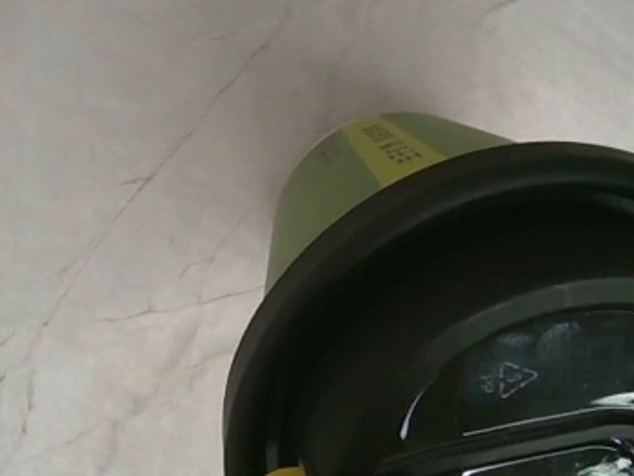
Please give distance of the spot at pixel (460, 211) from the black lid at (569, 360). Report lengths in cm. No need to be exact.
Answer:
2 cm or so.
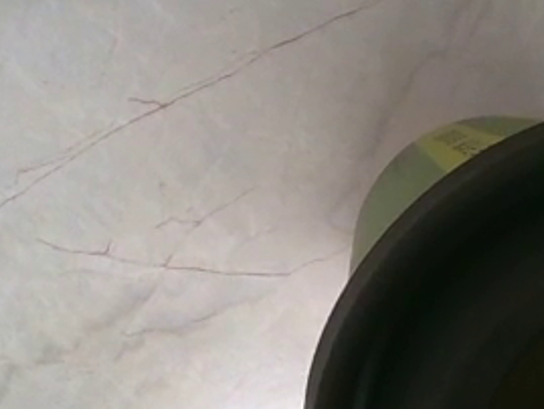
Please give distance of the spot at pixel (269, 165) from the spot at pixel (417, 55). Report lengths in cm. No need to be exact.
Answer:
4 cm or so.
